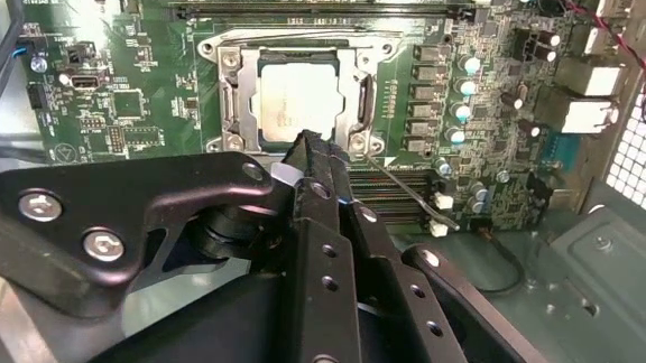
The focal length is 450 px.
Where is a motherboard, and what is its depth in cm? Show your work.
Location: (420, 42)
Edges: (28, 76), (623, 76)
Apparent size = 623 - 28 = 595 px
Real size ≈ 30.2 cm
Depth = focal length * real size / apparent size = 450 * 30.2 / 595 = 22.8 cm
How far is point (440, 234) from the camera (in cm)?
27.0
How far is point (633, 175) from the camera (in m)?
0.218
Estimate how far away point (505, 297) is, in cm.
24.2
